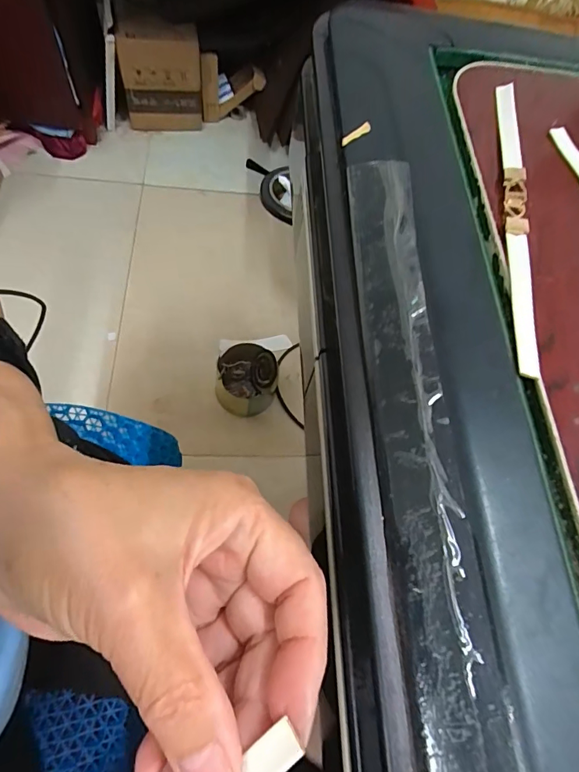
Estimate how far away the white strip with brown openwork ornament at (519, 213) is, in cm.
24.4
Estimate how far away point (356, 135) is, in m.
0.26
